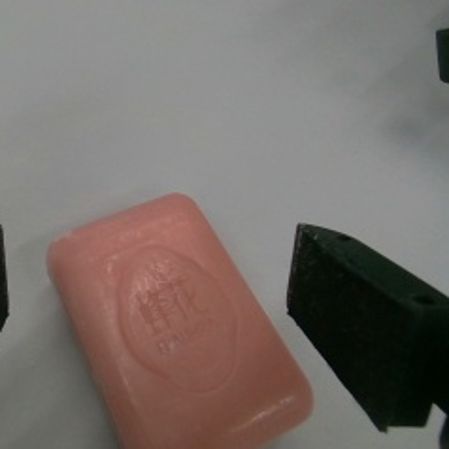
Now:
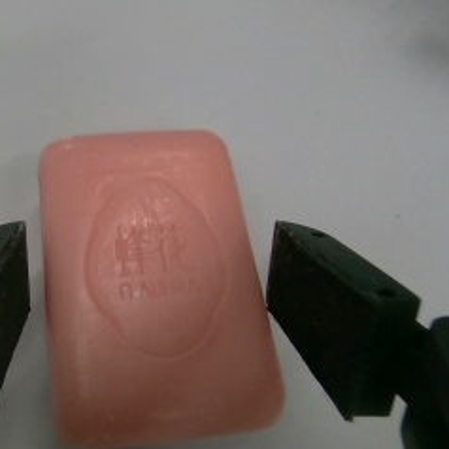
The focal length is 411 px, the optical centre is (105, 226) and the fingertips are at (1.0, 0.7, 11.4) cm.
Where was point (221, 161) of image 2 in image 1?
[196, 215]
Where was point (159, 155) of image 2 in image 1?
[147, 226]
